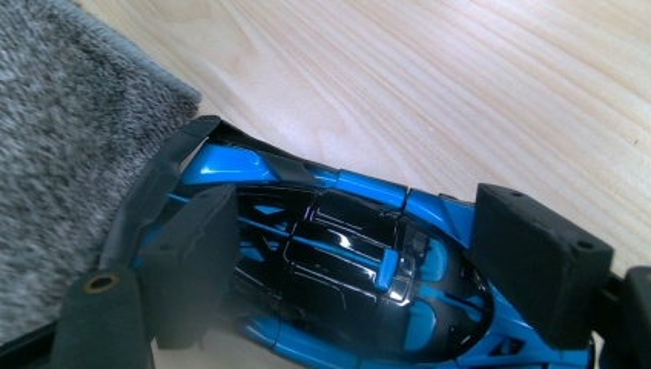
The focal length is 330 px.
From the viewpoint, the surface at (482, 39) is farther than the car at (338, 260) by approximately 8.0 centimetres.
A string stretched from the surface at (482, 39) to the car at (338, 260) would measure 14.8 centimetres.
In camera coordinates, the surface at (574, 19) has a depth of 17.2 centimetres.
